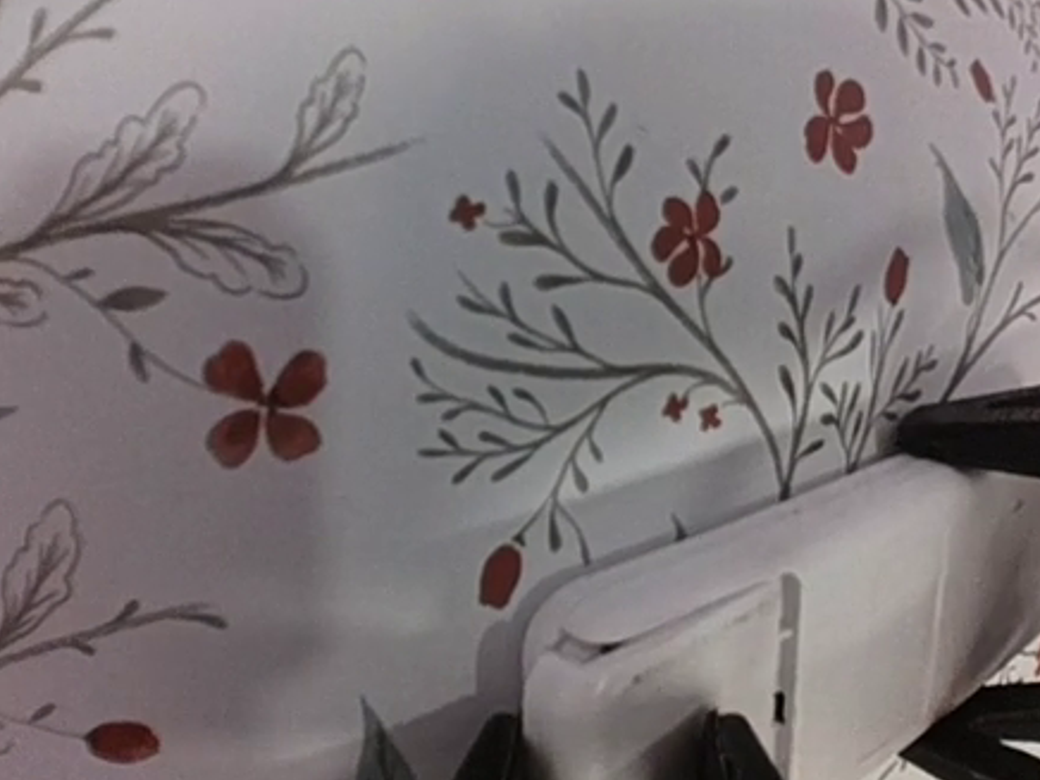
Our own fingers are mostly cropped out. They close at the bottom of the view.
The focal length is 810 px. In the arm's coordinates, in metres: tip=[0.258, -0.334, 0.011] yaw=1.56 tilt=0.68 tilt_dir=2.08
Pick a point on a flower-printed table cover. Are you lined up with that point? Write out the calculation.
Flower-printed table cover: pixel (418, 192)
Where the gripper would land if lowered vertically: (617, 754)
Gap right in the image ≈ -0.017 m
Gap up in the image ≈ 0.068 m
Image right, in the arm's axes = (cos(yaw), sin(yaw)) = (cos(1.56), sin(1.56)) = (0.011, 1.000)
Image up, in the arm's axes = (-sin(yaw), cos(yaw)) = (-1.000, 0.011)
Move = gap right × image right + gap up × image up = -0.017 × (0.011, 1.000) + 0.068 × (-1.000, 0.011) = (-0.068, -0.016) m
New position = tip + move = (0.258, -0.334) + (-0.068, -0.016) = (0.190, -0.350) m
Distance to move = √((-0.068)² + (-0.016)²) = 0.070 m
Lined up (within 0.02 m)? 0.070 ≥ 0.02, so no
